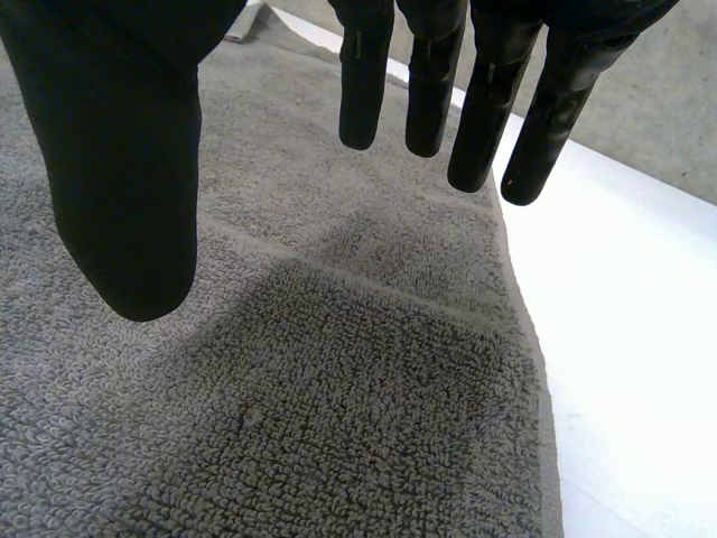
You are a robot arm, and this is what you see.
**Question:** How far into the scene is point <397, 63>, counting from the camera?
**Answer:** ~65.9 cm

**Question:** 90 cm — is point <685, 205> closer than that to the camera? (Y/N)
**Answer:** Y

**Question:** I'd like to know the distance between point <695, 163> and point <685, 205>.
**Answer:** ~8.2 cm

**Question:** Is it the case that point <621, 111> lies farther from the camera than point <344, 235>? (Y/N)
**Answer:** Y

